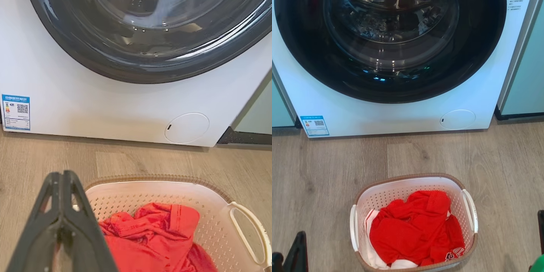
Q: camera to the spot at pixel (x=108, y=30) distance pls
No need to be exact.
A: 49cm
Q: camera to the spot at pixel (x=263, y=17) distance pls
No need to be exact.
A: 52cm
Q: camera to the basket at (x=217, y=233) distance pls
No need to be exact.
A: 51cm
Q: camera to the spot at pixel (x=215, y=208) distance pls
No need to be exact.
A: 52cm
